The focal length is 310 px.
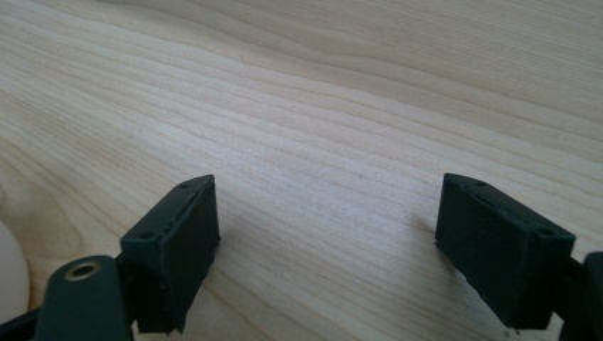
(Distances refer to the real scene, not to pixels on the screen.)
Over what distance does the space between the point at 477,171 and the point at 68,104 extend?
0.563 feet

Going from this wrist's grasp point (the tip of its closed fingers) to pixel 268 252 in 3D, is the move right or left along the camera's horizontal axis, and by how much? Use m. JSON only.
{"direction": "left", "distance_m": 0.020}

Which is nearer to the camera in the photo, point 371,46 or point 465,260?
point 465,260

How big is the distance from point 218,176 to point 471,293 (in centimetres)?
9.4

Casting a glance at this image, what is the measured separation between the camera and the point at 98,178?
0.12 meters

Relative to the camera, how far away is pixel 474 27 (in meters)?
0.16

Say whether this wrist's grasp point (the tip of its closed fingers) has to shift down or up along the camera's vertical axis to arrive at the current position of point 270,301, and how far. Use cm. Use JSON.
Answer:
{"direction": "down", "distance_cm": 3.4}

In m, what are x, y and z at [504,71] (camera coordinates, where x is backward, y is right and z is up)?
(-0.142, 0.094, 0.046)

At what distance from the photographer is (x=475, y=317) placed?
9.2 centimetres

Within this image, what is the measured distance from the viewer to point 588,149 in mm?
121

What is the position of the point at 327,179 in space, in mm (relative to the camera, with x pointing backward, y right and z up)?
(-115, 10, -4)

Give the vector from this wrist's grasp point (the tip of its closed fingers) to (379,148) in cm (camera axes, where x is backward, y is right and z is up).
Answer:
(-1.0, 2.2, 1.5)

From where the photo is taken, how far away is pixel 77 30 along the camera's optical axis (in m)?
0.16

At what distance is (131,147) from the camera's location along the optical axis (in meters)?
0.12

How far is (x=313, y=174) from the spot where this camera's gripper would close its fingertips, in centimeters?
0.8

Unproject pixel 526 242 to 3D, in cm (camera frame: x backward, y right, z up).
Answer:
(-6.1, 4.5, -1.4)

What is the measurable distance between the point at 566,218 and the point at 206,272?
0.405 ft

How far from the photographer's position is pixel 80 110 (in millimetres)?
132

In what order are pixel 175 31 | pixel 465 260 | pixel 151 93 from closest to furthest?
pixel 465 260 < pixel 151 93 < pixel 175 31

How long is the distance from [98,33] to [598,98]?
238 mm

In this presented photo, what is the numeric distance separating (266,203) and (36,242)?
0.08m

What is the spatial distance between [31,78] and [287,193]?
0.436 feet

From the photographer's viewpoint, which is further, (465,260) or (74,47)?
(74,47)

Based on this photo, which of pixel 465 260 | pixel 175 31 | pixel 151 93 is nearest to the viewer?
pixel 465 260

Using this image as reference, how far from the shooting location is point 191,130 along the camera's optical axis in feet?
0.42

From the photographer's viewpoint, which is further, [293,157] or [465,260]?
[293,157]

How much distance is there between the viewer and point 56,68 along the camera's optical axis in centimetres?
14.5
